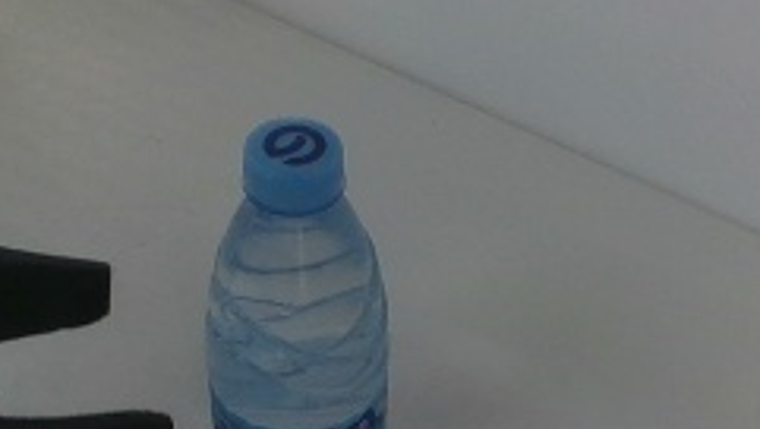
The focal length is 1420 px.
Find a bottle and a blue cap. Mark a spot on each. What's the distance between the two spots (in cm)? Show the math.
Bottle: pixel (298, 288), depth ≈ 46.3 cm
Blue cap: pixel (291, 146), depth ≈ 44.6 cm
Difference in the image plane ≈ 4.5 cm
Depth difference = 46.3 - 44.6 = 1.7 cm
Total distance = sqrt(difference in the image plane^2 + depth difference^2) = sqrt(4.5^2 + 1.7^2) = 4.8 cm
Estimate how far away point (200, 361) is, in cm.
59.7
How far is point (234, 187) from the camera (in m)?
0.68
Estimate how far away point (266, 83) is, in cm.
73.6
